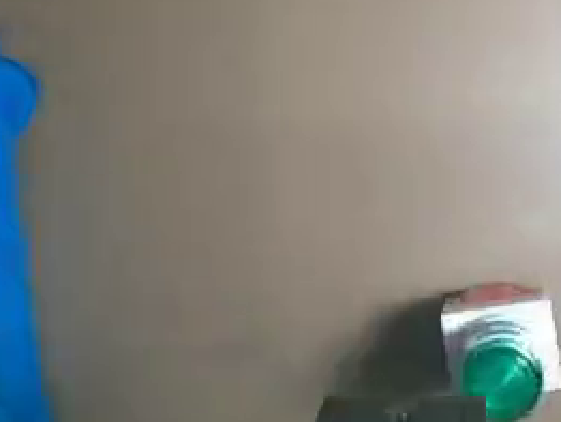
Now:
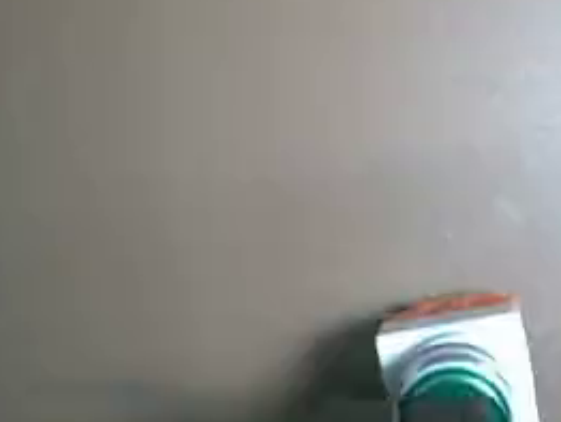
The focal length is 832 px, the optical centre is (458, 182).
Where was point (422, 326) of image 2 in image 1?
[475, 307]
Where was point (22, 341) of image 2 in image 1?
[153, 310]
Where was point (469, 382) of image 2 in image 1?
[514, 347]
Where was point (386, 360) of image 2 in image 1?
[448, 331]
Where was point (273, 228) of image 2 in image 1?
[356, 225]
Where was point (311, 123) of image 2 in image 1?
[389, 144]
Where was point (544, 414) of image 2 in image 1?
out of view
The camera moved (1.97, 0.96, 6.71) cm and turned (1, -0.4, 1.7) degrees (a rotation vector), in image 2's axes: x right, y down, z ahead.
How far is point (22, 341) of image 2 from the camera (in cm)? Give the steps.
Match in image 1: (153, 310)
Lens distortion: small
Without the rotation = (153, 310) rotated by (-1, 0.4, -1.7) degrees = (163, 333)
Parallax in x = 163 - 22 = 141 px
Pixels from centre = 163 - 458 = -295 px
Depth = (focal length · move right - pixels from centre · move ahead) / parallax = (832 · 1.97 - (-295) · 6.71) / 141 = (1639.04 - (-1979.45)) / 141 = 3618.49 / 141 = 25.7 cm
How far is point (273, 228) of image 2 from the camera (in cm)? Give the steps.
Match in image 1: (356, 225)
Lens distortion: small
Without the rotation = (356, 225) rotated by (-1, 0.4, -1.7) degrees = (363, 242)
Parallax in x = 363 - 273 = 90 px
Pixels from centre = 363 - 458 = -95 px
Depth = (focal length · move right - pixels from centre · move ahead) / parallax = (832 · 1.97 - (-95) · 6.71) / 90 = (1639.04 - (-637.45)) / 90 = 2276.49 / 90 = 25.3 cm
